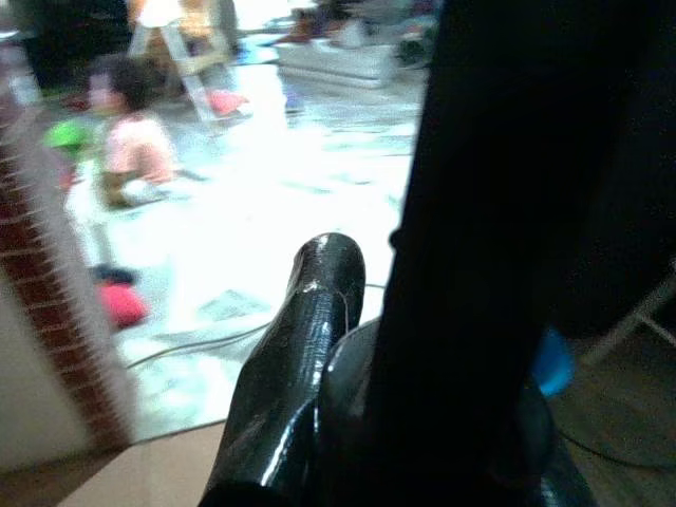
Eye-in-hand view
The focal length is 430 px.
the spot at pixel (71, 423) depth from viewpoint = 34 in.
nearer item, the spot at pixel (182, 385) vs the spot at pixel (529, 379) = The spot at pixel (529, 379).
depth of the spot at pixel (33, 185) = 24 in.
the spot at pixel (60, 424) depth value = 34 in.
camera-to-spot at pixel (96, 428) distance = 35 in.
